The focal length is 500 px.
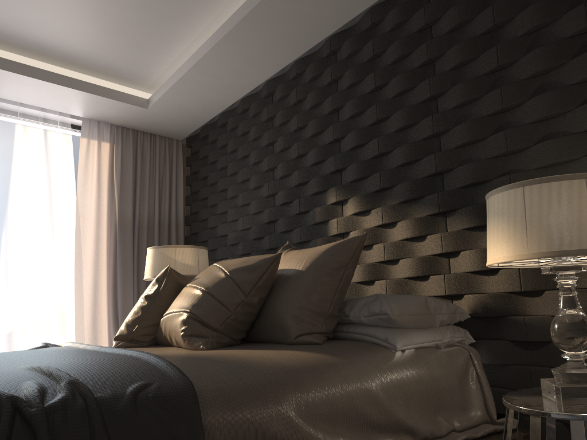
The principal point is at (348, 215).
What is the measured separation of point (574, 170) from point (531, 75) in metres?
0.46

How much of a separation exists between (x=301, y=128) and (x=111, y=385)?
2.46m

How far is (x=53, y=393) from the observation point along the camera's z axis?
1.22 meters

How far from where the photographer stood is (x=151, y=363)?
4.95ft

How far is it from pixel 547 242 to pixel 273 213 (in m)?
2.53

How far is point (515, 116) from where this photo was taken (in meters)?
2.20

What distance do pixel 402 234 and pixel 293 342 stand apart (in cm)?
88

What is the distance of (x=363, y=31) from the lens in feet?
9.98

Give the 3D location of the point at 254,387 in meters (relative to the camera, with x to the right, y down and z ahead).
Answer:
(-0.28, 0.51, 1.48)

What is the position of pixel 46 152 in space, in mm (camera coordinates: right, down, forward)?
(-2542, -529, 4242)

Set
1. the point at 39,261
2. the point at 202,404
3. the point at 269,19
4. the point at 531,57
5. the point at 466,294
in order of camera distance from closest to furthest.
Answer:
the point at 202,404, the point at 531,57, the point at 466,294, the point at 269,19, the point at 39,261

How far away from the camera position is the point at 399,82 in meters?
2.72

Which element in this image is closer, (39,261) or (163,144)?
(39,261)

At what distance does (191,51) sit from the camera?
148 inches

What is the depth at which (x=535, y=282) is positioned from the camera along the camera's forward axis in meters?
2.03

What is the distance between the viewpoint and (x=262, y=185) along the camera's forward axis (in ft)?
12.6

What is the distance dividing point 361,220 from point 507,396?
153cm

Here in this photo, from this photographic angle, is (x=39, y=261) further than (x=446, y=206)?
Yes

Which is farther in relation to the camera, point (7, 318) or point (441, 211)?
point (7, 318)

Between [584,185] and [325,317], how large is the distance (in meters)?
1.19

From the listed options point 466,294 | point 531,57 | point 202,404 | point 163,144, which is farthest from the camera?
point 163,144

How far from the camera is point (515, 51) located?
7.21ft

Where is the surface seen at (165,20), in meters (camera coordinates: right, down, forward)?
(-1.22, -1.29, 3.35)
